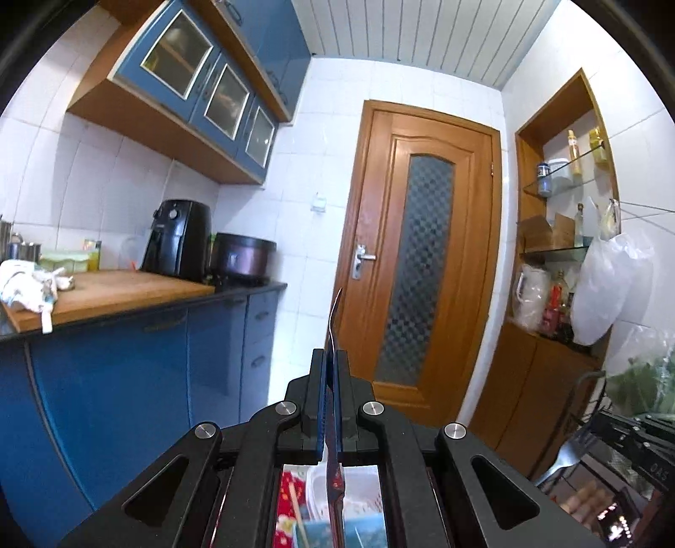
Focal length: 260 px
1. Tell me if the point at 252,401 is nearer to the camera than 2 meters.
Yes
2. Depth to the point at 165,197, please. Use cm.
Around 98.0 centimeters
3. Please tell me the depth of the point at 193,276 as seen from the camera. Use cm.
Around 84.6 centimeters
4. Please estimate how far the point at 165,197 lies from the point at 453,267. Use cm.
Around 149.0 centimeters
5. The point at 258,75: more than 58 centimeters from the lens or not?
Yes
